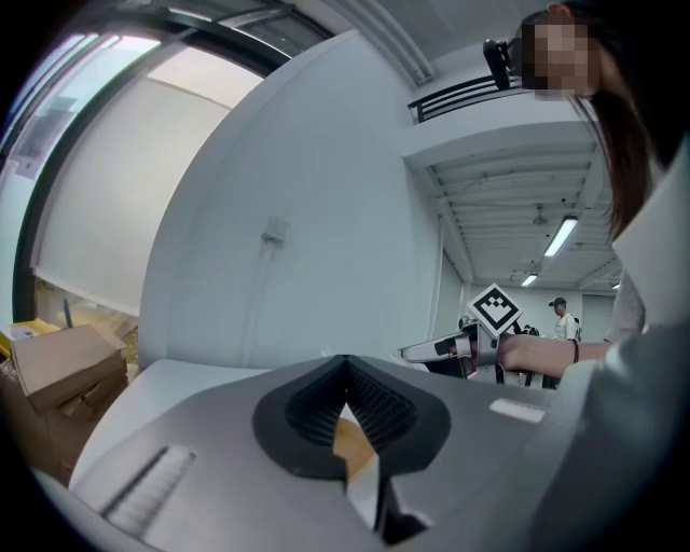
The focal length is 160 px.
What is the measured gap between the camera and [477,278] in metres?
4.761

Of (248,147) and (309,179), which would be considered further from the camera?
(309,179)

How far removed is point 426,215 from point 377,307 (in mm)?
1346

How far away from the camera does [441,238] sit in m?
2.058

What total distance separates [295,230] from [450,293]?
3892mm

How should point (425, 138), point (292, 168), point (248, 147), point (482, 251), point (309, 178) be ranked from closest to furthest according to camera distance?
1. point (248, 147)
2. point (292, 168)
3. point (309, 178)
4. point (425, 138)
5. point (482, 251)

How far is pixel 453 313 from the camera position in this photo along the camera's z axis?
378.4 cm

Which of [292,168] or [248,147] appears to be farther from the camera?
[292,168]

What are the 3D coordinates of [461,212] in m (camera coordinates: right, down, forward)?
(1.910, -1.012, 2.217)

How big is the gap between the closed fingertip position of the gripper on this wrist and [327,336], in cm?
69.6

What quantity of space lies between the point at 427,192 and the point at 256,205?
6.524 ft

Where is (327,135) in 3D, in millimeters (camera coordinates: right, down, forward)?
(-93, -760, 721)

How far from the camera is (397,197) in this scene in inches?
47.98

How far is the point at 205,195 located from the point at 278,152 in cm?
34.8

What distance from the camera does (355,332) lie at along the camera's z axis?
2.924 feet

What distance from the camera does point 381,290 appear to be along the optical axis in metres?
1.054

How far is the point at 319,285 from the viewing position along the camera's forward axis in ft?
2.373

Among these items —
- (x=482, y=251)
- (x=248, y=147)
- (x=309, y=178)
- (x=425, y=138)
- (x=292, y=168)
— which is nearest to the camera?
(x=248, y=147)

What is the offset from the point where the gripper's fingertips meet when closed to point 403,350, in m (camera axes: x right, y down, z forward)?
(0.094, 0.077, 0.145)

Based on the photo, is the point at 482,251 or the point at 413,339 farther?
the point at 482,251

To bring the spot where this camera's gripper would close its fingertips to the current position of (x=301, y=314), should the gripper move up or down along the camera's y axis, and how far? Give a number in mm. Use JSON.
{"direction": "down", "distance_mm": 112}

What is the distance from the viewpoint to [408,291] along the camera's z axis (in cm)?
134.6

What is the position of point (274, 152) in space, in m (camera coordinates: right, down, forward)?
(-0.288, -0.505, 0.547)

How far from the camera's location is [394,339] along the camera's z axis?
120.4cm

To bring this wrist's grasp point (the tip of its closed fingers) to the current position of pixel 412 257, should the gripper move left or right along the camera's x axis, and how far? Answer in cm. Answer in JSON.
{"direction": "right", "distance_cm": 60.5}

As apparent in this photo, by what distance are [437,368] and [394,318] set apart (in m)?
1.004

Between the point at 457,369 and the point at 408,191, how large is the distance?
1548 millimetres
